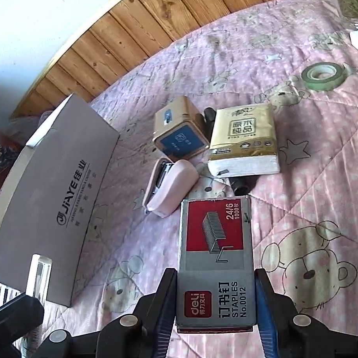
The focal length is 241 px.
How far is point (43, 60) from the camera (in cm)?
54.9
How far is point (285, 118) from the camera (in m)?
0.21
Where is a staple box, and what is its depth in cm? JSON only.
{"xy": [214, 256], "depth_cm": 11.7}
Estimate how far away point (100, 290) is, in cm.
23.5
